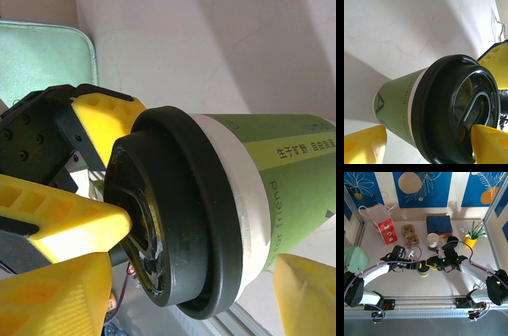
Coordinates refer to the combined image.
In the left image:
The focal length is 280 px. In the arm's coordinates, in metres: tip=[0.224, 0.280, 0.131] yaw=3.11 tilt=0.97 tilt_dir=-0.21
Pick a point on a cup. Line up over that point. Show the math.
Cup: at (296, 175)
Where the gripper would land: (193, 266)
Offset right in the picture ≈ 0.004 m
Offset up in the picture ≈ 0.025 m
Picture right, in the arm's axes = (cos(yaw), sin(yaw)) = (cos(3.11), sin(3.11)) = (-1.000, 0.032)
Picture up, in the arm's axes = (-sin(yaw), cos(yaw)) = (-0.032, -1.000)
Move = offset right × picture right + offset up × picture up = 0.004 × (-1.000, 0.032) + 0.025 × (-0.032, -1.000) = (-0.005, -0.025) m
Goal = tip + move = (0.224, 0.280) + (-0.005, -0.025) = (0.219, 0.255) m
Distance to move = √((-0.005)² + (-0.025)²) = 0.025 m
Lined up before moving (within 0.02 m)? 0.025 ≥ 0.02, so no
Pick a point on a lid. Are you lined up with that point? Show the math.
Lid: at (177, 210)
Where the gripper would land: (193, 266)
Offset right in the picture ≈ -0.001 m
Offset up in the picture ≈ 0.022 m
Picture right, in the arm's axes = (cos(yaw), sin(yaw)) = (cos(3.11), sin(3.11)) = (-1.000, 0.032)
Picture up, in the arm's axes = (-sin(yaw), cos(yaw)) = (-0.032, -1.000)
Move = offset right × picture right + offset up × picture up = -0.001 × (-1.000, 0.032) + 0.022 × (-0.032, -1.000) = (0.000, -0.022) m
Goal = tip + move = (0.224, 0.280) + (0.000, -0.022) = (0.224, 0.258) m
Distance to move = √(0.000² + (-0.022)²) = 0.022 m
Lined up (within 0.02 m)? 0.022 ≥ 0.02, so no
